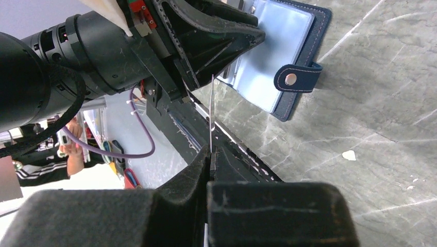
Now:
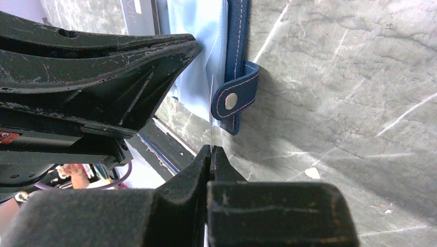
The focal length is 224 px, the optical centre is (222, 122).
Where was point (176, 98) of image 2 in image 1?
[230, 85]
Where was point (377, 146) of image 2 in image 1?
[411, 133]
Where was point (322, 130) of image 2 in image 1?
[366, 119]
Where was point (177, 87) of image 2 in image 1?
[237, 74]
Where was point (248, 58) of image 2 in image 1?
[315, 57]
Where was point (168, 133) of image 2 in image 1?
[207, 117]
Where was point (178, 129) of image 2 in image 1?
[221, 114]
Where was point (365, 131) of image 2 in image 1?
[403, 121]
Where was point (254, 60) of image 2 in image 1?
[320, 59]
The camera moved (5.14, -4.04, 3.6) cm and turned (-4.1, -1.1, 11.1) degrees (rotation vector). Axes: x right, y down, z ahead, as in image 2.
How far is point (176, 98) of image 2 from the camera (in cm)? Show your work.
Same point in image 1: (230, 85)
Lens distortion: small
Without the rotation = (230, 85) rotated by (4.1, 1.1, -11.1) degrees = (225, 67)
Parallax in x = 225 - 176 = 49 px
Pixels from centre = 225 - 222 = 3 px
Depth = (focal length · move right - pixels from centre · move ahead) / parallax = (224 · 5.14 - 3 · 3.6) / 49 = (1151.36 - 10.8) / 49 = 1140.56 / 49 = 23.3 cm
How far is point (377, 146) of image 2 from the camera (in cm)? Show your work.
Same point in image 1: (411, 133)
Lens distortion: small
Without the rotation = (411, 133) rotated by (4.1, 1.1, -11.1) degrees = (416, 79)
Parallax in y = 79 - 146 = -67 px
Pixels from centre = 79 - 122 = -43 px
Depth = (focal length · move down - pixels from centre · move ahead) / parallax = (224 · (-4.04) - (-43) · 3.6) / (-67) = (-904.96 - (-154.8)) / (-67) = -750.16 / (-67) = 11.2 cm
